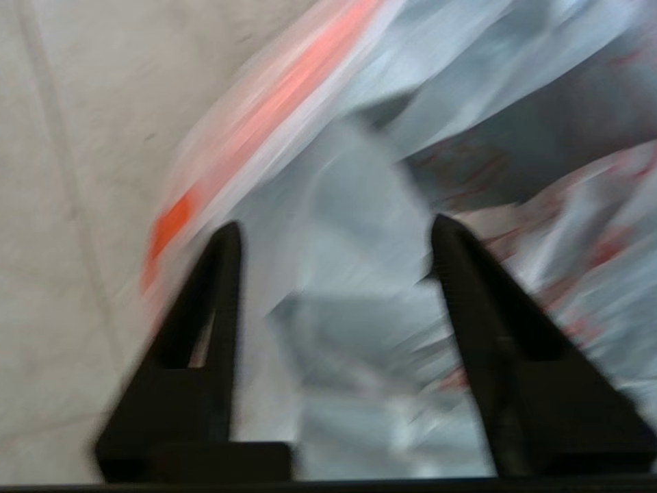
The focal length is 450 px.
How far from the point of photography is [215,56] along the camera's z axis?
1.349ft

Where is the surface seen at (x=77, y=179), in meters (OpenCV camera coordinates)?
(-0.228, -0.061, 0.388)

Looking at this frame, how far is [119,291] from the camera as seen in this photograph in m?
0.410

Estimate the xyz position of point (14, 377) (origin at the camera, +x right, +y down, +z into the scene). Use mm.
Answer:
(-293, 123, 391)

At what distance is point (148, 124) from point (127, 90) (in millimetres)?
35

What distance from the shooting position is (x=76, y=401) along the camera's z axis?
0.410 metres

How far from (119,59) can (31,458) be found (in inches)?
15.24

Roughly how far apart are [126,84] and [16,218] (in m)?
0.155

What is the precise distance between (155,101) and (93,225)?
128 mm

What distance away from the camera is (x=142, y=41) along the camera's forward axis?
1.289 ft

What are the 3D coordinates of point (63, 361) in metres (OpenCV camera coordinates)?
(-0.252, 0.109, 0.403)

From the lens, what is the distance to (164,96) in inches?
15.83

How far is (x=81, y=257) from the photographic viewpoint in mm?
396

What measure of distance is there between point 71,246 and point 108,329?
0.278ft

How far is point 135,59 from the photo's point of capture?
1.288 feet

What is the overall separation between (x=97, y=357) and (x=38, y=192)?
16.2 centimetres

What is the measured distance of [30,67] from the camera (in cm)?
36.8

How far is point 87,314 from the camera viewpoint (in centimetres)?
40.4
